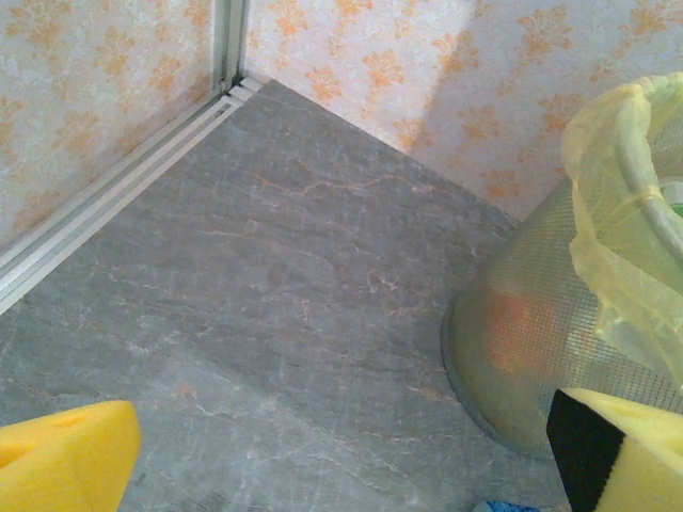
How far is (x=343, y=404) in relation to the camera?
0.40 metres

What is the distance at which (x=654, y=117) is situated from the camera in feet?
1.05

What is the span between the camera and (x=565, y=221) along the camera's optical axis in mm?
293

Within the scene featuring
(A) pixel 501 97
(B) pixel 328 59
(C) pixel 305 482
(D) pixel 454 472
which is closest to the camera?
(C) pixel 305 482

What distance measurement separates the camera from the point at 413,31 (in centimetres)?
49.1

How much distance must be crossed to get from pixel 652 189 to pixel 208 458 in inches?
14.43

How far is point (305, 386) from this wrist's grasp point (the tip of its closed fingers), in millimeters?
323

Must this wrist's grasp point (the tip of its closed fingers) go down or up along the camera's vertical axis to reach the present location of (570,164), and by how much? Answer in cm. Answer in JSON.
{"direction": "up", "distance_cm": 10.1}

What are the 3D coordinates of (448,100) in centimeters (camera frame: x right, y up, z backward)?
(14.3, 19.9, -53.1)

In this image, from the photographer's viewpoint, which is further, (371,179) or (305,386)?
(371,179)

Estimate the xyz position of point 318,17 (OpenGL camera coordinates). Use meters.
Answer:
(-0.023, 0.303, -0.528)

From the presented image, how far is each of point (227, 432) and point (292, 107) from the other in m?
0.44

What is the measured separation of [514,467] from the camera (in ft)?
1.36

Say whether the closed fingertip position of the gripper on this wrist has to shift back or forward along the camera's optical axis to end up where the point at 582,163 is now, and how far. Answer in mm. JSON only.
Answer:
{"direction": "forward", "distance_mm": 191}

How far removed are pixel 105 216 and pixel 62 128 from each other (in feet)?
0.32

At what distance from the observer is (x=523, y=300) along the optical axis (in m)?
0.33

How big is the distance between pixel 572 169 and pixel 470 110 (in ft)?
0.87

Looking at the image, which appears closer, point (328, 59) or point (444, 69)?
point (444, 69)

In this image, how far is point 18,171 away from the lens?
1.325 feet

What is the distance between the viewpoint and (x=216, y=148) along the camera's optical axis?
52.4cm

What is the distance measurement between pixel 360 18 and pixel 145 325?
426 mm

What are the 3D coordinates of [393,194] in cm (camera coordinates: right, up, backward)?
(7.6, 8.4, -56.5)

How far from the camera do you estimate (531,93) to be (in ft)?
1.58

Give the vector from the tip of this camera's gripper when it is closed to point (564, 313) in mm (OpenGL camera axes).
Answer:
(156, -4, -195)

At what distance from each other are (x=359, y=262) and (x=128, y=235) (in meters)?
0.25

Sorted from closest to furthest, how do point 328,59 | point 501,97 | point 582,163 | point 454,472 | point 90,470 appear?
point 90,470, point 582,163, point 454,472, point 501,97, point 328,59

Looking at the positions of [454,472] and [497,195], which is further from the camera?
[497,195]
